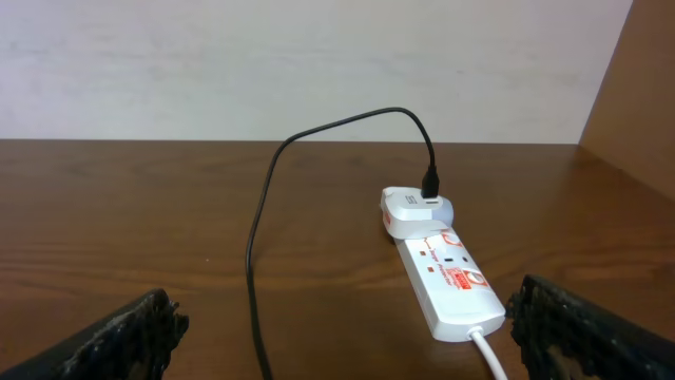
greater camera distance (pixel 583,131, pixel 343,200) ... pixel 583,131
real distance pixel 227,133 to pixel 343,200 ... 269mm
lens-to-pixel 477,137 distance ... 657mm
